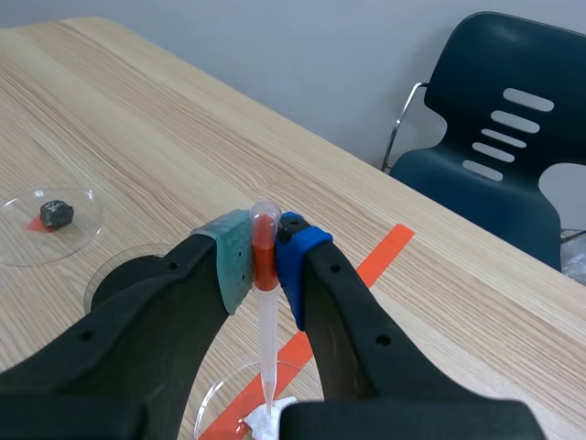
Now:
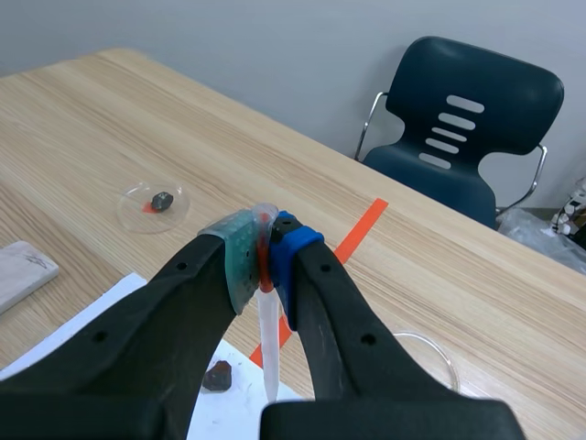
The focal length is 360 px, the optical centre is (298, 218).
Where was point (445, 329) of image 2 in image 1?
out of view
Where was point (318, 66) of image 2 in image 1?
[343, 51]
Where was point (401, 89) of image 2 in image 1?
[445, 79]
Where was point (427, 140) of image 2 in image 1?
[474, 145]
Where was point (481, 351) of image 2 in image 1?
out of view
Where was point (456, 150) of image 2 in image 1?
[511, 159]
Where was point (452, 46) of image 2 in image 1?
[516, 24]
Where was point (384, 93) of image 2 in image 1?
[422, 85]
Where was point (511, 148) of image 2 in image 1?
[583, 158]
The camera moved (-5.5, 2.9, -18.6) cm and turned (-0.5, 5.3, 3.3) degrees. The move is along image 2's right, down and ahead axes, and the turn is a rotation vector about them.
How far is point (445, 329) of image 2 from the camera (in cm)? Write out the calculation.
In image 1: out of view, so can't triangulate
Depth by eye ~ 41.8 cm
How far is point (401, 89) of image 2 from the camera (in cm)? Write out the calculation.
In image 1: (445, 79)
Lens distortion: small
Corrected for the turn = (445, 79) rotated by (0.5, -5.3, -3.3) degrees = (400, 73)
Shift in y = 73 - 89 = -16 px
Pixels from centre = 73 - 218 = -145 px
Depth = (focal length * move down - pixels from centre * move ahead) / shift = (360 * 2.9 - (-145) * (-18.6)) / (-16) = (1044 - 2697) / (-16) = -1653 / (-16) = 103.3 cm
